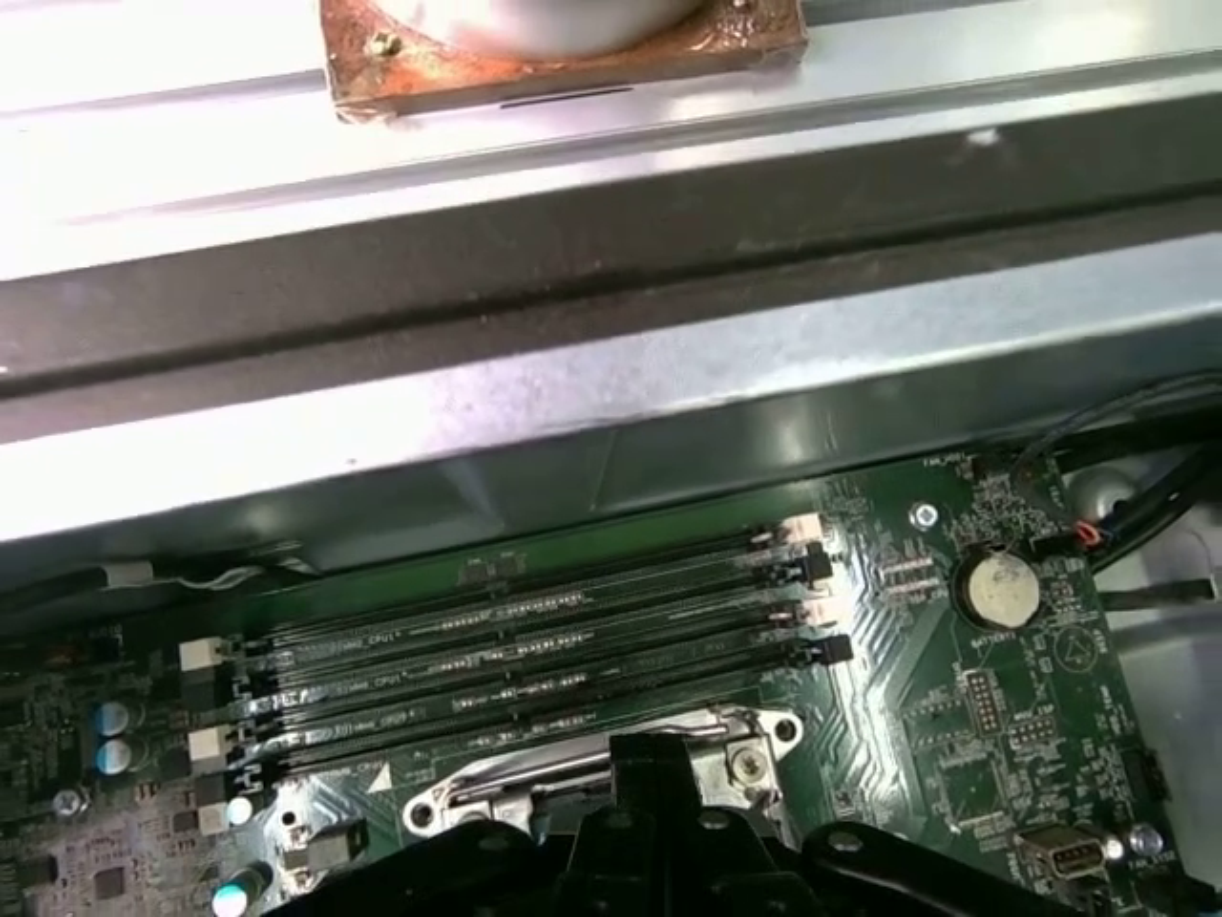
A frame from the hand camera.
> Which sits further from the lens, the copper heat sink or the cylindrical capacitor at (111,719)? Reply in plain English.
From the camera's viewpoint, the farther of the cylindrical capacitor at (111,719) and the copper heat sink is the copper heat sink.
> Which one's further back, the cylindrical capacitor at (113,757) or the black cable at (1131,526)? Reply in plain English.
Between the cylindrical capacitor at (113,757) and the black cable at (1131,526), the one lying at greater depth is the black cable.
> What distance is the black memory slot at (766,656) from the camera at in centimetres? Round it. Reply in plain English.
The distance from the camera to the black memory slot at (766,656) is 20 centimetres.
